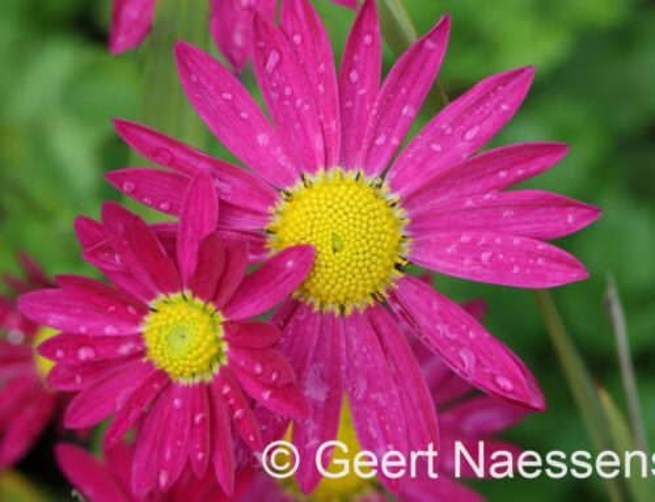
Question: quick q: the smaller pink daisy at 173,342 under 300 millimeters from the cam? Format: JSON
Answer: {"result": true}

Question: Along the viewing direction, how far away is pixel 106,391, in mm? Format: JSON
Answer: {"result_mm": 191}

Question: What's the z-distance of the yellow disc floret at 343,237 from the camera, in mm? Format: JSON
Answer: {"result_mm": 187}

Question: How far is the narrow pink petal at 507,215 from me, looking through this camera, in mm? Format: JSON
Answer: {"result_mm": 188}

